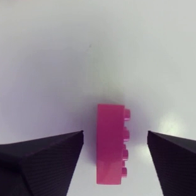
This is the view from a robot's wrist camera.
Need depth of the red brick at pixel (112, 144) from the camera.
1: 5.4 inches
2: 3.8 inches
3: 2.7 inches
2
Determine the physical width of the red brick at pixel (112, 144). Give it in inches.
0.8 inches
